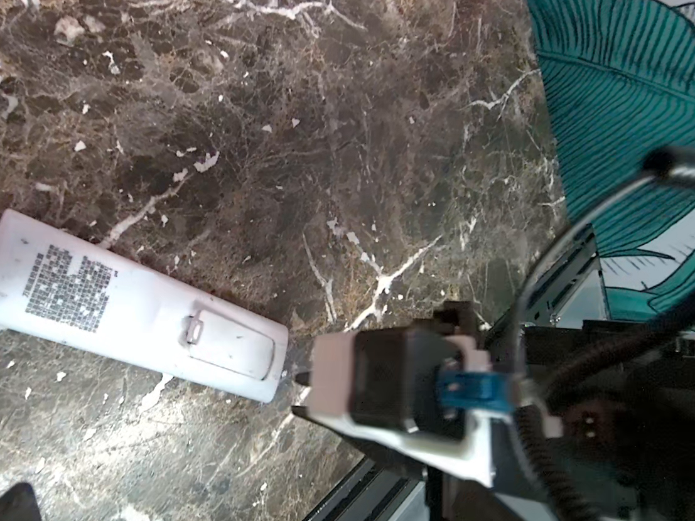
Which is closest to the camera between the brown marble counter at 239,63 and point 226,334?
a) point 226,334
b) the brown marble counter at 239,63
a)
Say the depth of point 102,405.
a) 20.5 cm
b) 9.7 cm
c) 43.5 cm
a)
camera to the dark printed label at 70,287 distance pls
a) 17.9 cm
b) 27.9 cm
a)
